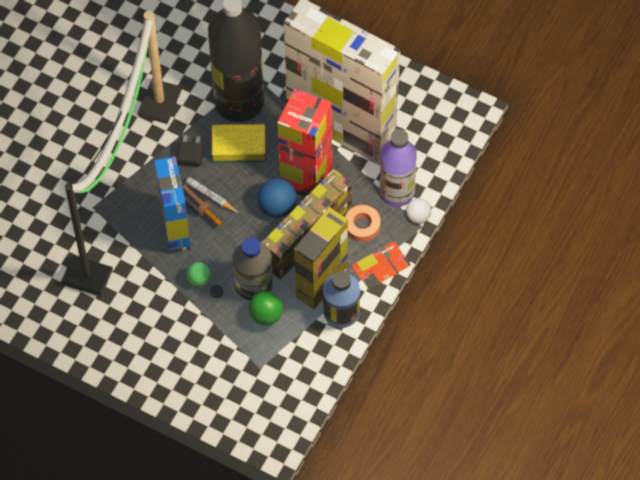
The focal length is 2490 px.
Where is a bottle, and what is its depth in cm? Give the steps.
Position in the image: (341, 300)
Edges: (323, 299), (359, 299)
Apparent span = 359 - 323 = 36 px
Real span ~ 5.9 cm
Distance from the camera = focal length * real span / apparent span = 2490 * 5.9 / 36 = 408.1 cm
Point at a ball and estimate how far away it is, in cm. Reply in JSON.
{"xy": [198, 274], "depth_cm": 413.5}
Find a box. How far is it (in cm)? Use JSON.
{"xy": [320, 256], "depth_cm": 400.3}
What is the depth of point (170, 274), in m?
4.177
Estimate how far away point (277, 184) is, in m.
4.179
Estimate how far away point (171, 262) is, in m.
4.187
